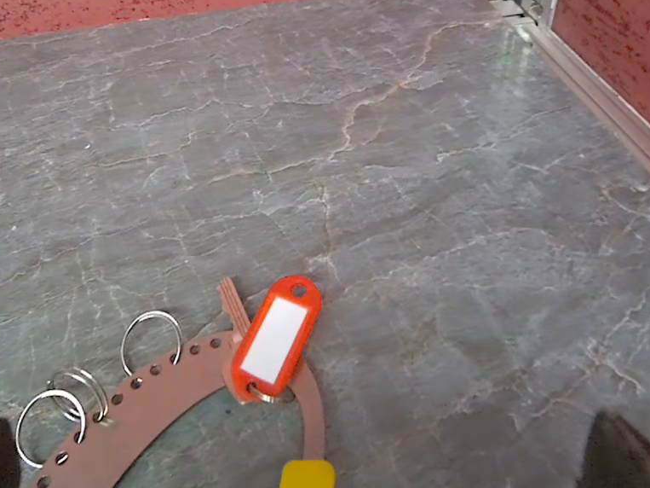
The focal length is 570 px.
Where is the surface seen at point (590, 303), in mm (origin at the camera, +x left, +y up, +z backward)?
(-109, -20, -254)

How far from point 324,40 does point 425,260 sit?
0.638 ft

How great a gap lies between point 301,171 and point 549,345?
140 mm

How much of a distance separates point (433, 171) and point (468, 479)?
0.475ft

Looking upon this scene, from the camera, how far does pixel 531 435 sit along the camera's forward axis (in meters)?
0.220

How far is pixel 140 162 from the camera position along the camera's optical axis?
31.2cm

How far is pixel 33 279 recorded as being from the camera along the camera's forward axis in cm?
26.2

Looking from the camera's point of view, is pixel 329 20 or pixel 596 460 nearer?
pixel 596 460

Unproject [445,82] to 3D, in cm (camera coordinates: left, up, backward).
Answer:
(-7.6, 9.8, -35.9)

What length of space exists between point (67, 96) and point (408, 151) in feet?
0.719

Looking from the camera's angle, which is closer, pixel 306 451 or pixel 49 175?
pixel 306 451

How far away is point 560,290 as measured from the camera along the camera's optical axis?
25.8 centimetres

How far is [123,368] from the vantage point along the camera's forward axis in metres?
0.234

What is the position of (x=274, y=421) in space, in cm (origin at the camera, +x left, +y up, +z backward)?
(1.9, -5.7, -22.3)

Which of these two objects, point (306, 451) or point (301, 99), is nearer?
point (306, 451)

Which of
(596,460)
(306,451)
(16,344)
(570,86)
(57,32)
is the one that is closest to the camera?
(596,460)

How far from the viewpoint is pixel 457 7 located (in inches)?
16.44

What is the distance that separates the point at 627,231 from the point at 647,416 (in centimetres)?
8.7

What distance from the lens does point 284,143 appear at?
0.321m

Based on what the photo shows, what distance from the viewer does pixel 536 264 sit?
0.877 ft

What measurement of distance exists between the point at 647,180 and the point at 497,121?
7.9 centimetres

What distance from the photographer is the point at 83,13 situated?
0.426 metres

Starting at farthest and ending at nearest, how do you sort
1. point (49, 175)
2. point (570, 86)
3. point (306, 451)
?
point (570, 86)
point (49, 175)
point (306, 451)
